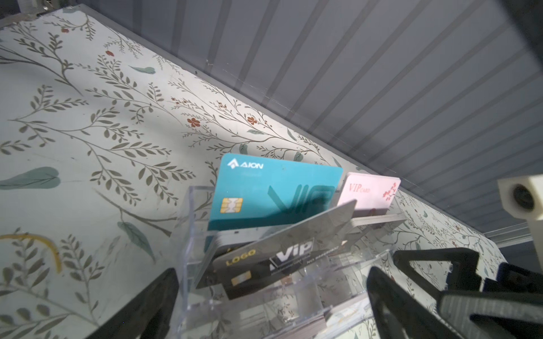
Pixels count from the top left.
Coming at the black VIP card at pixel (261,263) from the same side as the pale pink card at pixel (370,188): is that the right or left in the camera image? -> Right.
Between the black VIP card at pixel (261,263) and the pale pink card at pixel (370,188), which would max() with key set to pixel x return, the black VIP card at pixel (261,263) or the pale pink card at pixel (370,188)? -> The pale pink card.
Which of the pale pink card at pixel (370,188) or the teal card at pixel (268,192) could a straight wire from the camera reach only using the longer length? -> The pale pink card.
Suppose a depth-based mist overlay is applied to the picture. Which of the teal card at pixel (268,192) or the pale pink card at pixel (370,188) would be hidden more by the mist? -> The pale pink card.
